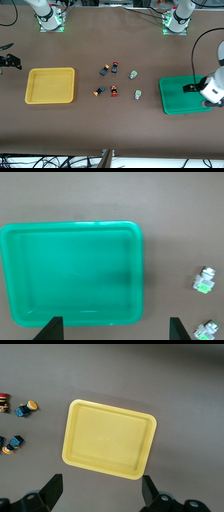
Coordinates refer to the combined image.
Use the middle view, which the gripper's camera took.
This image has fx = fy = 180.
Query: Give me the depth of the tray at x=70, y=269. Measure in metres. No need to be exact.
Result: The depth is 0.47 m.
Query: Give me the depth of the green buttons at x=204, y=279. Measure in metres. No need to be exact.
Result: The depth is 0.46 m.
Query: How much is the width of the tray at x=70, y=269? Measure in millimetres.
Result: About 335 mm across.
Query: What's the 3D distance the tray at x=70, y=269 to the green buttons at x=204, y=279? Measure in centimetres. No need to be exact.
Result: I get 34 cm.
